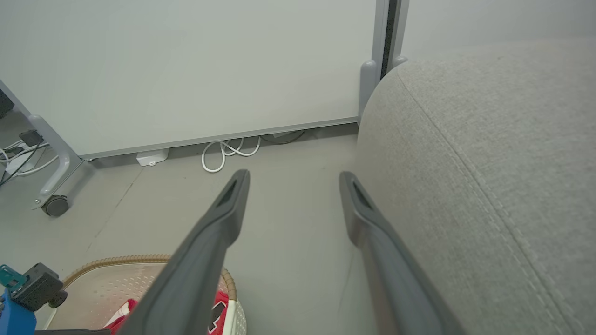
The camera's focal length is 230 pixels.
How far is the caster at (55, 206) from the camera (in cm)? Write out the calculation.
Actual size: about 6.4 cm
Edge pixels: (48, 214), (65, 196)
Size in the image = sqrt((65 - 48)^2 + (214 - 196)^2) = 25 px
Depth = focal length * actual size / size in the image = 230 * 6.4 / 25 = 58.9 cm
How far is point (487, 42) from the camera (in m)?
0.544
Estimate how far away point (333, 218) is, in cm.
52.9
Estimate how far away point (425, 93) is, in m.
0.240
